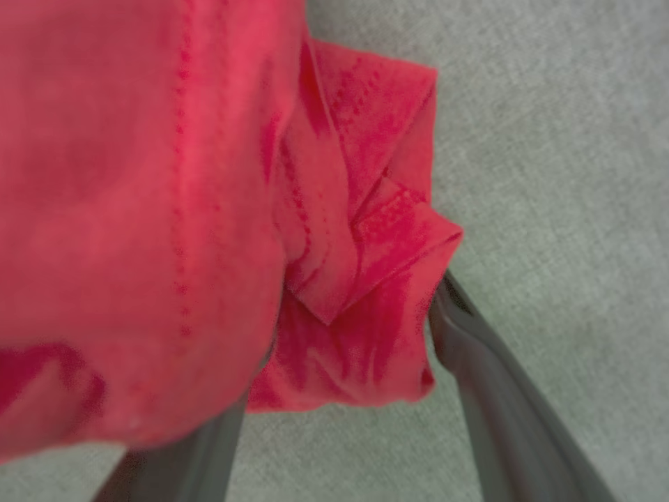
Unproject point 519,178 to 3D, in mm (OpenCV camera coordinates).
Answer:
(50, -20, 90)

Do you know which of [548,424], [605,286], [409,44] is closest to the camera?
[548,424]

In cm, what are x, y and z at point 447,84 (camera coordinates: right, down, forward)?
(2.8, -4.1, 8.3)

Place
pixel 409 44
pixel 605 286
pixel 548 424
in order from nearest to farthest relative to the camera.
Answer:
pixel 548 424, pixel 409 44, pixel 605 286

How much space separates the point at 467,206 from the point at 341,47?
51 mm

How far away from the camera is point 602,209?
95 millimetres

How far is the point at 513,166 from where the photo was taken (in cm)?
8.9

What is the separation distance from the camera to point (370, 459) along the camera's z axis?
0.108 meters

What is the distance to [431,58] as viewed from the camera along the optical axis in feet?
0.265

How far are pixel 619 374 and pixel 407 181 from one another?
0.329 feet

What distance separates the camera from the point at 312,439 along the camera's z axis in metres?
0.104

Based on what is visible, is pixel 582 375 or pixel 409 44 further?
pixel 582 375

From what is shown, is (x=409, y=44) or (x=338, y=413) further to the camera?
(x=338, y=413)

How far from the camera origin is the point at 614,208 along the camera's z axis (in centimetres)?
9.5

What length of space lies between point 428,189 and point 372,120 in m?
0.023

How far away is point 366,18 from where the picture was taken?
77mm

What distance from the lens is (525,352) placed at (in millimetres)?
103

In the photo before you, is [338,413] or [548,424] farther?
[338,413]

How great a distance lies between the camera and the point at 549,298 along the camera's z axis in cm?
9.9

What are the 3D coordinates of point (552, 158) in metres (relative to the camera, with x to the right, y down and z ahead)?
(0.060, -0.025, 0.090)

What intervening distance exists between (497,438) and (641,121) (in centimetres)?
9.6

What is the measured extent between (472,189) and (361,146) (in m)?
0.032
